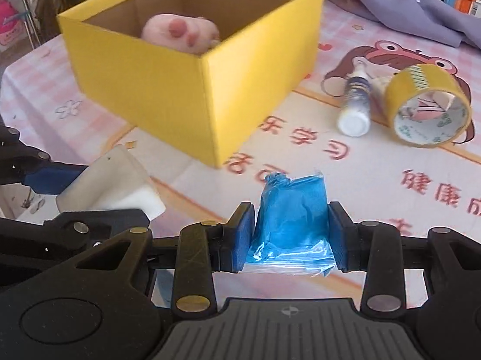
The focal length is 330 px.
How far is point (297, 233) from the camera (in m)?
0.13
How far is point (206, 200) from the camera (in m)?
0.27
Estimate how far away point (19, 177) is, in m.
0.12
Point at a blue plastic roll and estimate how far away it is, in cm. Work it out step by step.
Pixel: (292, 213)
Edges: (288, 274), (293, 178)
Size in the image = √((293 − 288)² + (274 − 178)²) = 96 px
Real size ≈ 4.1 cm
Distance from the camera = focal length × real size ÷ size in the image = 330 × 4.1 ÷ 96 = 14.1 cm
